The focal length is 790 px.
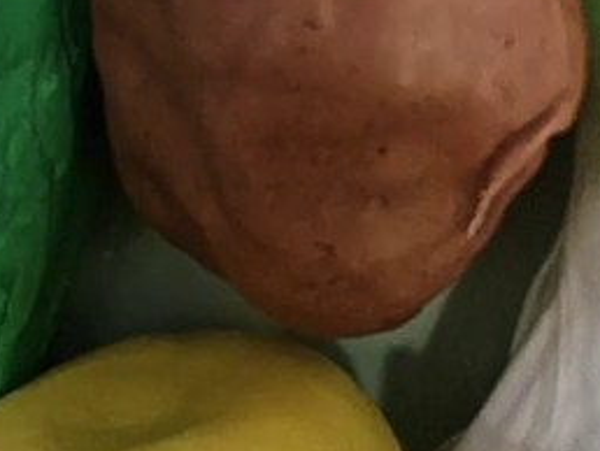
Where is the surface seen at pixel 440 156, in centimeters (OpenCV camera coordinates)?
(1.4, -0.7, 7.7)

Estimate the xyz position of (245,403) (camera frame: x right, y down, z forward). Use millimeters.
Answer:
(-7, 23, 101)

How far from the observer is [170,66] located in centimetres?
8.0

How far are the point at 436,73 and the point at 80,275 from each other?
0.089 m

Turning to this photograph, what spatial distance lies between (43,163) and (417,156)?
6.1 centimetres

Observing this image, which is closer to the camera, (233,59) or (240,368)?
(233,59)

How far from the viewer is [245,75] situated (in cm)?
7.2

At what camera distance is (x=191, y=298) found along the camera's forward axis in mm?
141

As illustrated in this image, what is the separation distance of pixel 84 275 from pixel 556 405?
0.084m

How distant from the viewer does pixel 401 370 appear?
0.483 feet

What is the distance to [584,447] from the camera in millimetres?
98

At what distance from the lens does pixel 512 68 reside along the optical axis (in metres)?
0.073

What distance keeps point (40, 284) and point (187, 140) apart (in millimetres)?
51

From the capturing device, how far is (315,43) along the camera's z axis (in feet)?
0.225

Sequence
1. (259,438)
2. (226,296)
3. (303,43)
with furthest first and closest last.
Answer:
1. (226,296)
2. (259,438)
3. (303,43)

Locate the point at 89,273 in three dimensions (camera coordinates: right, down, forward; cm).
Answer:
(-3.8, 0.9, 14.0)

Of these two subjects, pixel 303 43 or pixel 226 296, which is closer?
pixel 303 43

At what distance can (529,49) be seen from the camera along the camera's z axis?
0.073m

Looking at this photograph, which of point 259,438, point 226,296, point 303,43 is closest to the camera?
point 303,43

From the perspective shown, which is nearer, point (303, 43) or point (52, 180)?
point (303, 43)

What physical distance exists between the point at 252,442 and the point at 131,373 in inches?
0.88

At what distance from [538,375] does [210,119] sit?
58 millimetres

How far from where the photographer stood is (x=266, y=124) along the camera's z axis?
75mm
